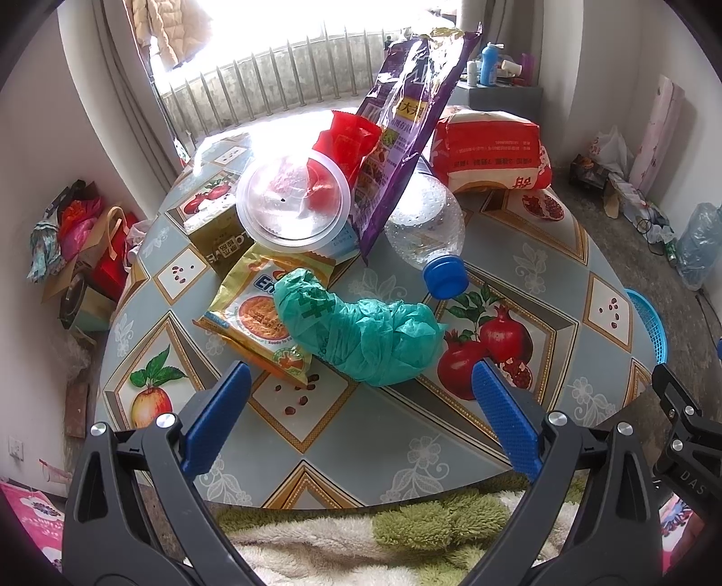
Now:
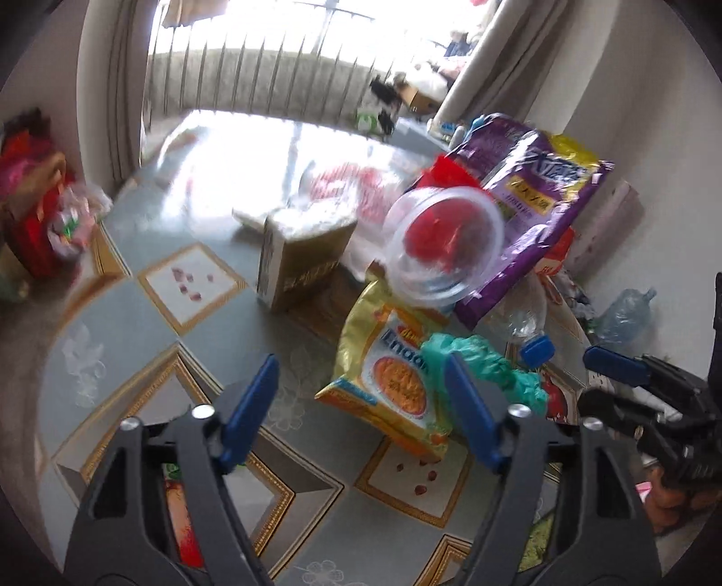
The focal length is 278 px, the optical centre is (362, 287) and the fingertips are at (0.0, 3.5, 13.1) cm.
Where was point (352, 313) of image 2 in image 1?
[233, 268]
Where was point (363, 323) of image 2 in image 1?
[240, 274]
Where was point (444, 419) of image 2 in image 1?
[299, 345]
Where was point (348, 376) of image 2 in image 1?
[213, 309]
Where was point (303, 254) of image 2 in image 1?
[207, 239]
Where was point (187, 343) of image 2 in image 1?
[174, 309]
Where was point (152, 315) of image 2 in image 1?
[158, 297]
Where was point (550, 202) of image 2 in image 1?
[424, 107]
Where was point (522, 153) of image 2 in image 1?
[408, 68]
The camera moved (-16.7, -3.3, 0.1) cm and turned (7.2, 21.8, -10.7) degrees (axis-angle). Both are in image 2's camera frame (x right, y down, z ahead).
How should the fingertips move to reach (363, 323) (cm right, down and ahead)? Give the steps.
Same point in image 1: (240, 274)
Lens distortion: small
Corrected for the turn = (240, 274) rotated by (-7.2, -21.8, 10.7) degrees = (84, 270)
Parallax in x = 84 - 363 = -279 px
Pixels from centre = 84 - 362 = -278 px
Depth = (focal length * move right - pixels from centre * move ahead) / parallax = (278 * (-16.7) - (-278) * 0.1) / (-279) = (-4642.6 - (-27.8)) / (-279) = -4614.8 / (-279) = 16.5 cm
Right of the camera = (x - centre x) * depth / focal length = (363 - 362) * 16.5 / 278 = 0.1 cm
Down from the camera = (y - centre y) * depth / focal length = (323 - 287) * 16.5 / 278 = 2.1 cm
Offset = (right, down, depth) - fingertips = (0.1, 2.1, 16.5) - (0.0, 3.5, 13.1) = (0.1, -1.4, 3.4) cm
If I closed now, would that point be between the fingertips? no
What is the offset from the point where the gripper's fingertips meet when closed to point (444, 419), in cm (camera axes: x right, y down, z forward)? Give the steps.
Same point in image 1: (299, 345)
Lens distortion: significant, but it mostly cancels in the depth
Corrected for the turn = (299, 345) rotated by (-7.2, -21.8, 10.7) degrees = (149, 371)
Parallax in x = 149 - 444 = -295 px
Pixels from centre = 149 - 362 = -213 px
Depth = (focal length * move right - pixels from centre * move ahead) / parallax = (278 * (-16.7) - (-213) * 0.1) / (-295) = (-4642.6 - (-21.3)) / (-295) = -4621.3 / (-295) = 15.7 cm
Right of the camera: about 5.2 cm
Down from the camera: about 8.4 cm
Offset = (right, down, depth) - fingertips = (5.2, 8.4, 15.7) - (0.0, 3.5, 13.1) = (5.2, 4.9, 2.6) cm
If I closed now, would that point be between the fingertips? no
